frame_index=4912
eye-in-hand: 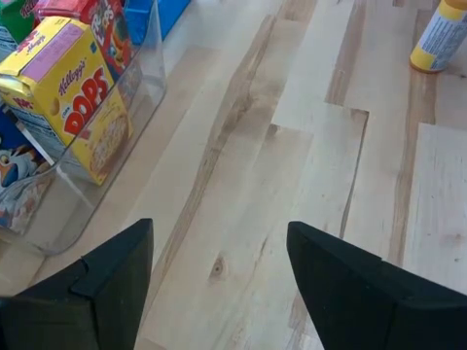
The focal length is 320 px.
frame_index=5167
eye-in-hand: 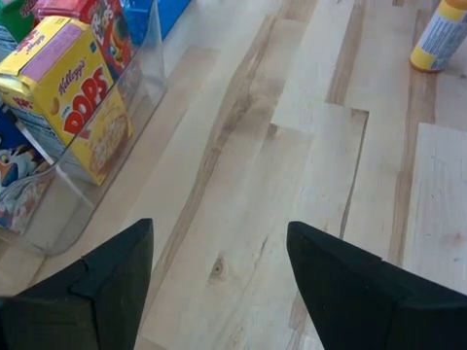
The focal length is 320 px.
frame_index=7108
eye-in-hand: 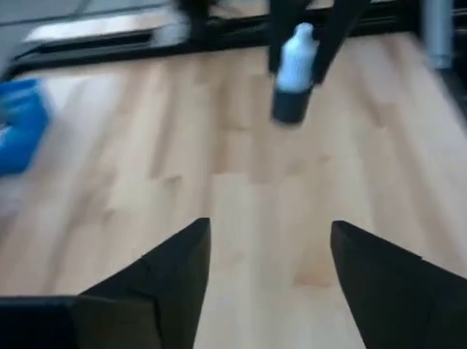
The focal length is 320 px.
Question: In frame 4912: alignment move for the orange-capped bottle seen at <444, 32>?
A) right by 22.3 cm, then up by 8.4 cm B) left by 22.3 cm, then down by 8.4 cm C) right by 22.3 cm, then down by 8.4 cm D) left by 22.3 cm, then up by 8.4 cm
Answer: A

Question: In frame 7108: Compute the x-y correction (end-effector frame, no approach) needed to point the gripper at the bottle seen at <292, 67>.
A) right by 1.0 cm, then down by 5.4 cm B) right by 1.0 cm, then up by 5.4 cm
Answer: B

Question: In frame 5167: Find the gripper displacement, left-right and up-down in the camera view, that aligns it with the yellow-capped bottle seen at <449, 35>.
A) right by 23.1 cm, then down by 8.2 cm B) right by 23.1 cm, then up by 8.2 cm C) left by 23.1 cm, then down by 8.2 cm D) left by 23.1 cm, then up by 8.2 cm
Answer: B

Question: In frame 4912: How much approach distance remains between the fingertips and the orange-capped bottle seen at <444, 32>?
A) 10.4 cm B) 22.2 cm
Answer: B

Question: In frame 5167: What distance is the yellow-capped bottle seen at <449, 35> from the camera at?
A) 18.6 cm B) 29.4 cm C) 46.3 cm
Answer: B

